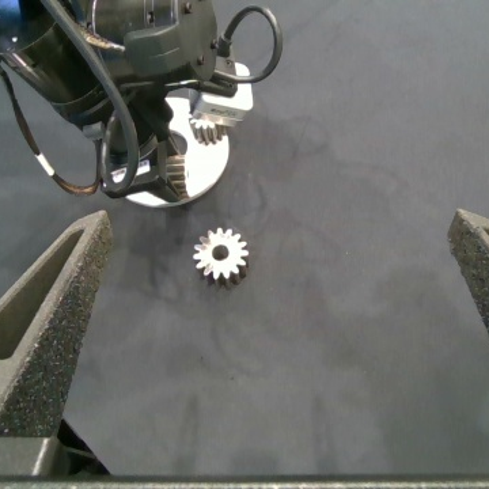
[request] Edge to edge, how wide is the smaller gear at (223, 253) in centimetres?
[reply] 4.9
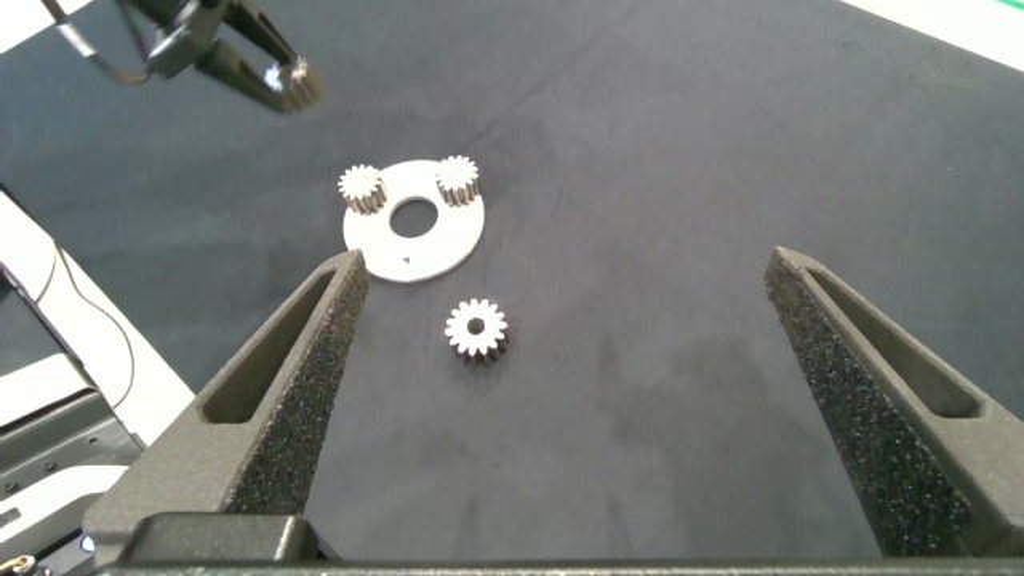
[request] Edge to edge, how wide is the edge-tilted smaller gear at (456, 170) in centimetres?
[reply] 3.8
